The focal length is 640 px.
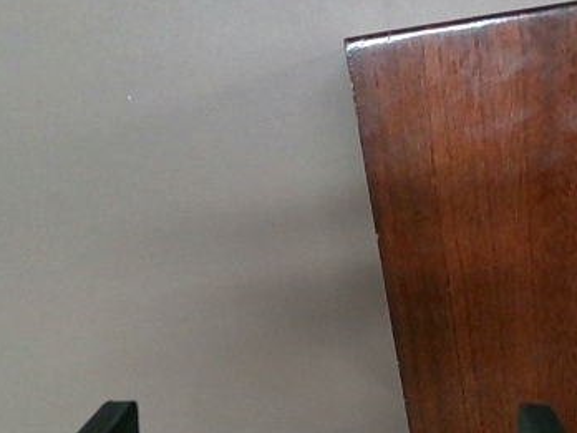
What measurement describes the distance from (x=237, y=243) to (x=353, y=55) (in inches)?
11.22

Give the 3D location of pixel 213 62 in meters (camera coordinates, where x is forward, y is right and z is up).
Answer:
(0.558, -0.064, 0.133)

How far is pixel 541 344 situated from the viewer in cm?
37.1

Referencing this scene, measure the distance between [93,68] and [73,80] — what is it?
0.81 inches

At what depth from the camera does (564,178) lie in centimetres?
34.6

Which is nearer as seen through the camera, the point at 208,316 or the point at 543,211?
the point at 543,211

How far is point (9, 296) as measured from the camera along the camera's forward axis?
2.063ft

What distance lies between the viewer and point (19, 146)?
594 mm

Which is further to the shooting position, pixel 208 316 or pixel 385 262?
pixel 208 316

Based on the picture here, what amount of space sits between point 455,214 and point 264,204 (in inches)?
9.94

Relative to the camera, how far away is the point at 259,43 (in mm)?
549

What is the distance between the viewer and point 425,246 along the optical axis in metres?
0.364

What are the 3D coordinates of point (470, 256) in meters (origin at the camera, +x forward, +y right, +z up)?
(0.363, 0.105, -0.023)

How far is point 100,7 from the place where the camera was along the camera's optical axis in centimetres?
55.7

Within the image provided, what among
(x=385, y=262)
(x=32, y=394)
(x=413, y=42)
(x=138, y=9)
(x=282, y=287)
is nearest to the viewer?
(x=413, y=42)

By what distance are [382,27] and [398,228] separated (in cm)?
24.0

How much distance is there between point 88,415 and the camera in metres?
0.649

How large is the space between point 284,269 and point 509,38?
1.063 ft

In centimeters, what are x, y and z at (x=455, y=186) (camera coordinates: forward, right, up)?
(35.4, 9.4, 1.7)

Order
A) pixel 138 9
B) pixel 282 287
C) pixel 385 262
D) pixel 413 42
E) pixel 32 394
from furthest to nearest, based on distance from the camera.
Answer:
pixel 32 394 > pixel 282 287 > pixel 138 9 > pixel 385 262 > pixel 413 42

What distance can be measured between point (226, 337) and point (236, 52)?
0.855 ft

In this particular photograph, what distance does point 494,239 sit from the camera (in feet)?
1.177

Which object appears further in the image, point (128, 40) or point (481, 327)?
point (128, 40)
